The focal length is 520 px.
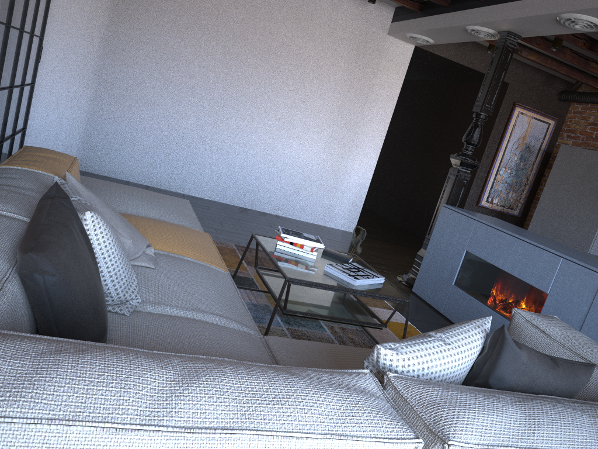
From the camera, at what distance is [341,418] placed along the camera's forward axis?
0.97 meters

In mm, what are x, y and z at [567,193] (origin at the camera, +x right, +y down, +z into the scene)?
(3173, -409, 6125)

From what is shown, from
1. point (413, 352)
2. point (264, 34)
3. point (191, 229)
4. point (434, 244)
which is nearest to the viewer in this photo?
point (413, 352)

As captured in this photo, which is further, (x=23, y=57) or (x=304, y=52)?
(x=304, y=52)

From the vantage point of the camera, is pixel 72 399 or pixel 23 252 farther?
pixel 23 252

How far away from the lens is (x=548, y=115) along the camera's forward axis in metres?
7.09

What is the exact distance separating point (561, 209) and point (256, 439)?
244 inches

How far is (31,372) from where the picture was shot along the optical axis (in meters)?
0.81

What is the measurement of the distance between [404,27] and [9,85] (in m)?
4.09

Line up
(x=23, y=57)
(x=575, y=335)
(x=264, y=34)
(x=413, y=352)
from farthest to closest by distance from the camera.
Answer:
(x=264, y=34)
(x=23, y=57)
(x=575, y=335)
(x=413, y=352)

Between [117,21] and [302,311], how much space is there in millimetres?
3972

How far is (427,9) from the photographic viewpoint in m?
5.38

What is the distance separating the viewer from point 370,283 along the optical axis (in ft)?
9.54

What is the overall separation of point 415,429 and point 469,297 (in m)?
3.06

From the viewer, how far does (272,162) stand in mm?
6139

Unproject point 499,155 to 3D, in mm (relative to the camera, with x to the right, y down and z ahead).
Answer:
(2726, -978, 7036)

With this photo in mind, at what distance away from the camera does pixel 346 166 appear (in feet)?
21.1

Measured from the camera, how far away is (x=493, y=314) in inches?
146

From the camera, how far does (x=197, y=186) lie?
5.94 m

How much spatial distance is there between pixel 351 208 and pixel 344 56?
1.85 meters

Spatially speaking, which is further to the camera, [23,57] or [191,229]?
[23,57]

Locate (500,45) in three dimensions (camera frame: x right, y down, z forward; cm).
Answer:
(175, -159, 452)

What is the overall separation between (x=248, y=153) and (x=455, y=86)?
3.76 m
